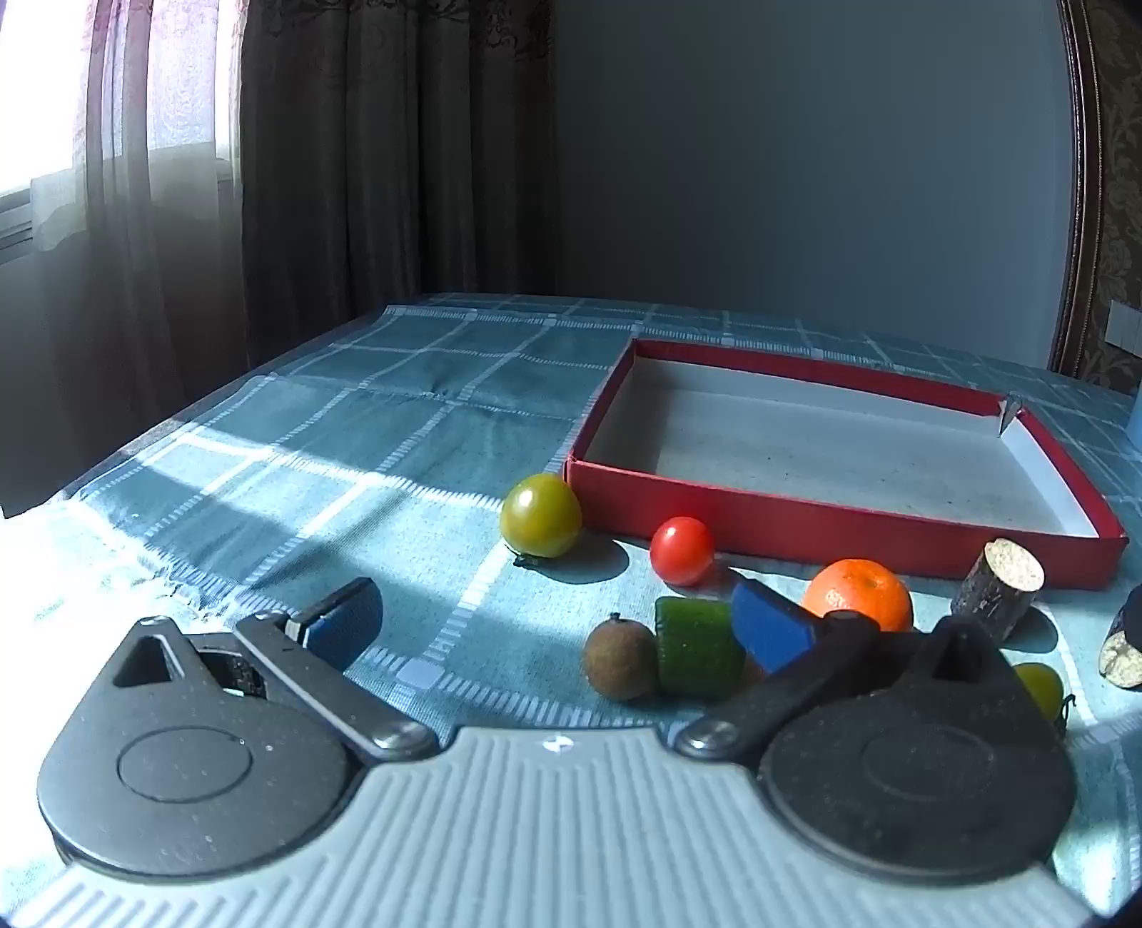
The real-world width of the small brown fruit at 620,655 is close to 22 mm.
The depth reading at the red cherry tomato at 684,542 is 201 mm.
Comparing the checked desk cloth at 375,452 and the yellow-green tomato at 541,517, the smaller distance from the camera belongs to the yellow-green tomato.
